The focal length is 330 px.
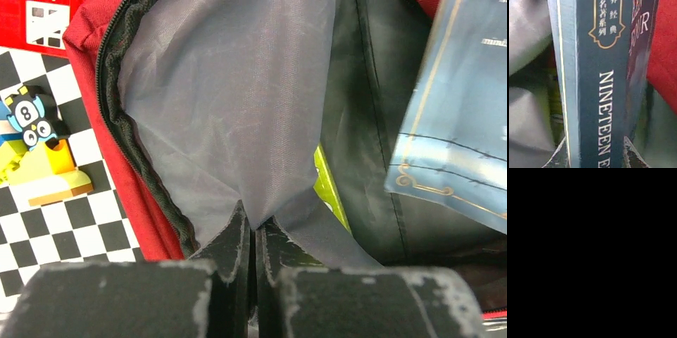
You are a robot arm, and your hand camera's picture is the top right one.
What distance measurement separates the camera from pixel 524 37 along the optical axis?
273 millimetres

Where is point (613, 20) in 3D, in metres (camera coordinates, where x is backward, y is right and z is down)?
(-0.077, 0.005, -0.015)

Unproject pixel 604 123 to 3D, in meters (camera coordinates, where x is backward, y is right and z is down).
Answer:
(-0.091, 0.003, 0.011)

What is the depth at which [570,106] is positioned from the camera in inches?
3.48

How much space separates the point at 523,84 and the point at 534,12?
0.07 metres

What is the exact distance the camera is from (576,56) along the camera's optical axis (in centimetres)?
7.9

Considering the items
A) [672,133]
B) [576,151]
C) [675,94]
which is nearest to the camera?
[576,151]

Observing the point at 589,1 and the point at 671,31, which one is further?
the point at 671,31

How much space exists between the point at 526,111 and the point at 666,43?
5.51 inches

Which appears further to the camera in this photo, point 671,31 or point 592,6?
point 671,31

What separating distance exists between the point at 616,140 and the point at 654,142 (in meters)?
0.20

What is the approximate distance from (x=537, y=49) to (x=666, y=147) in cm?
13.9

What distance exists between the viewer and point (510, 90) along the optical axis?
0.978ft

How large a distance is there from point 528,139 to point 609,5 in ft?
0.82

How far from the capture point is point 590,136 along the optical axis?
91 millimetres

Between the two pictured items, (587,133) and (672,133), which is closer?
(587,133)

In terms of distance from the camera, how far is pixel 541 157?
308 mm

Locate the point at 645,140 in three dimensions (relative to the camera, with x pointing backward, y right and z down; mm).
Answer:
(-302, 50, 54)

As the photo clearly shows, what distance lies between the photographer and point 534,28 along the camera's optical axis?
27.4 cm

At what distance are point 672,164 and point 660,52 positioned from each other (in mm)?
95

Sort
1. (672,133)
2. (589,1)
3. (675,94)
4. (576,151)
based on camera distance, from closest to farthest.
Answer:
1. (589,1)
2. (576,151)
3. (675,94)
4. (672,133)

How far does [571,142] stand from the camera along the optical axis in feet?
0.32

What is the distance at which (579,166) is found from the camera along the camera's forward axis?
0.10 meters
